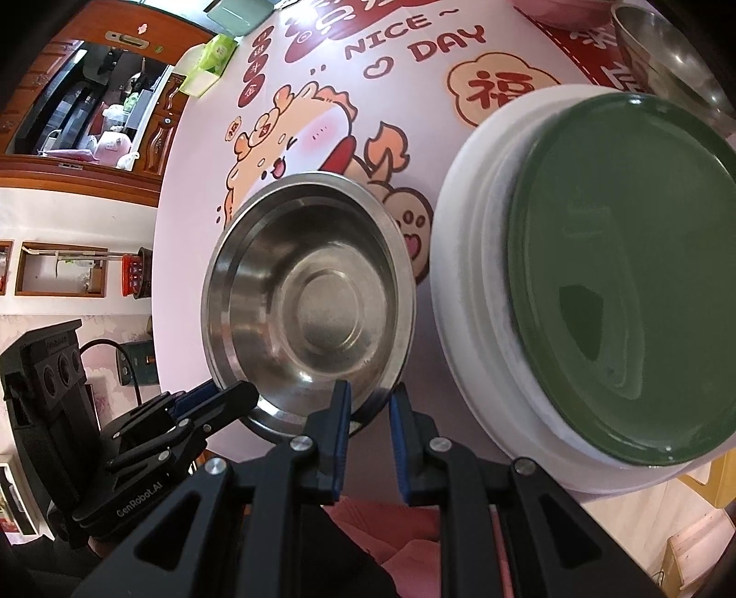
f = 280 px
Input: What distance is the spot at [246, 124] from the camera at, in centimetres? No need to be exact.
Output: 26 cm
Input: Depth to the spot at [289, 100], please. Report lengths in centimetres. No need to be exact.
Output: 22 cm
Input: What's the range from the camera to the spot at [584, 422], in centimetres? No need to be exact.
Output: 9 cm
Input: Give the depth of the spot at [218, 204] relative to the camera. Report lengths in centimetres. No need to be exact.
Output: 28 cm
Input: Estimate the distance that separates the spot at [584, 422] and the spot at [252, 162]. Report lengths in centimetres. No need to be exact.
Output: 34 cm
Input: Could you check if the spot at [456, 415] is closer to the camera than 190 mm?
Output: yes
